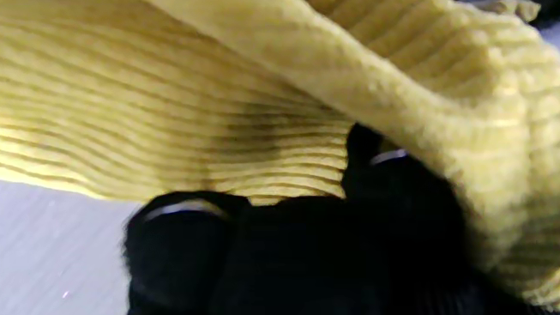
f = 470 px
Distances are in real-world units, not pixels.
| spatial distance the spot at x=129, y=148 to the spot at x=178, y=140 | 0.5 in |
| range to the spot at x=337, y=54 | 3.0 in |
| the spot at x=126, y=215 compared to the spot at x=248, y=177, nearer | the spot at x=248, y=177 |
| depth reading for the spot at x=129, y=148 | 4.6 in |
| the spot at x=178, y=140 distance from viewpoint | 4.5 in |
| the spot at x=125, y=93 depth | 4.4 in |
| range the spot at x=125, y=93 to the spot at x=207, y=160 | 0.9 in |
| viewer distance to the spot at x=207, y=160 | 4.5 in |
